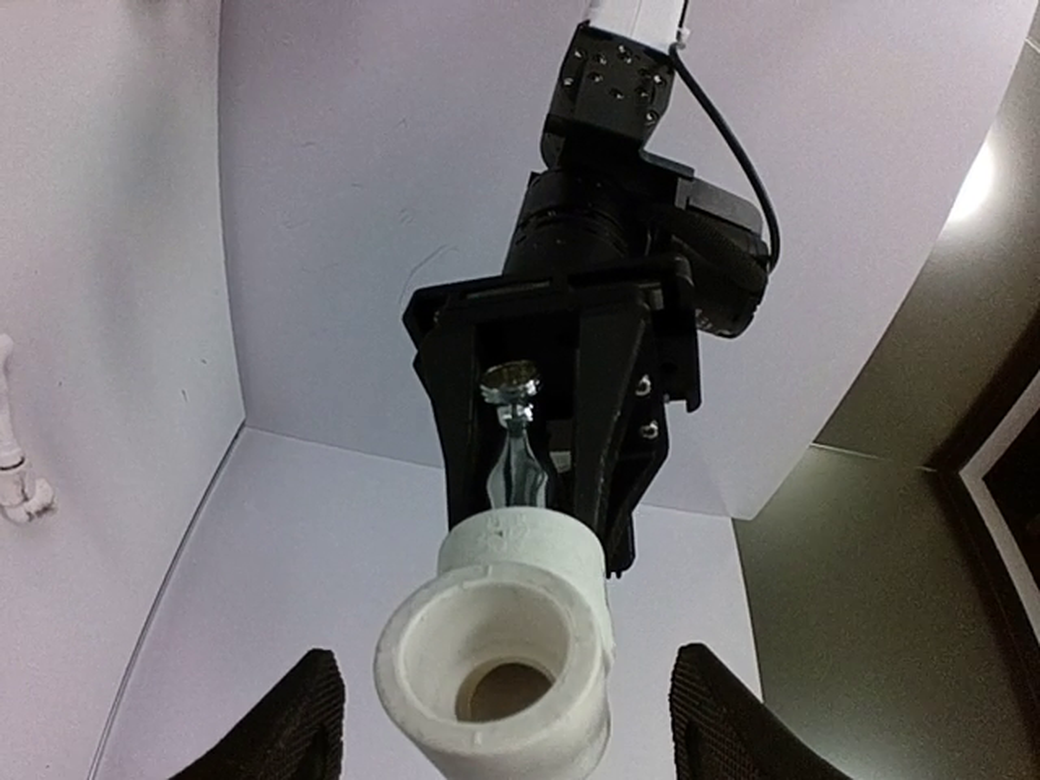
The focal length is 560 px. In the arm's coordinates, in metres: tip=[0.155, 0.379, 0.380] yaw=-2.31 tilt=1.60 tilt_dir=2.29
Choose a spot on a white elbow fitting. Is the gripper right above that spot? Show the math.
White elbow fitting: pixel (496, 657)
Spot straight below the gripper: (516, 670)
Error right in the image ≈ 0.006 m (measured in the arm's xy plane; from this camera angle, the point appears left of the landing spot)
Error up in the image ≈ 0.001 m
Image right, in the arm's axes = (cos(yaw), sin(yaw)) = (cos(-2.31), sin(-2.31)) = (-0.674, -0.739)
Image up, in the arm's axes = (-sin(yaw), cos(yaw)) = (0.739, -0.674)
Move = error right * image right + error up * image up = 0.006 * (-0.674, -0.739) + 0.001 * (0.739, -0.674) = (-0.003, -0.005) m
New position = tip + move = (0.155, 0.379) + (-0.003, -0.005) = (0.152, 0.374) m
Distance to move = sqrt((-0.003)^2 + (-0.005)^2) = 0.006 m
Lined up (within 0.02 m)? 0.006 < 0.02, so yes
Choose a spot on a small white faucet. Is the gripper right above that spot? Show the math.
Small white faucet: pixel (30, 502)
Spot straight below the gripper: (516, 670)
Error right in the image ≈ -0.231 m
Error up in the image ≈ -0.170 m (measured in the arm's xy plane; from this camera angle, the point appears above the landing spot)
Image right, in the arm's axes = (cos(yaw), sin(yaw)) = (cos(-2.31), sin(-2.31)) = (-0.674, -0.739)
Image up, in the arm's axes = (-sin(yaw), cos(yaw)) = (0.739, -0.674)
Move = error right * image right + error up * image up = -0.231 * (-0.674, -0.739) + (-0.170) * (0.739, -0.674) = (0.030, 0.285) m
New position = tip + move = (0.155, 0.379) + (0.030, 0.285) = (0.185, 0.664) m
Distance to move = sqrt(0.030^2 + 0.285^2) = 0.287 m
Lined up (within 0.02 m)? 0.287 >= 0.02, so no
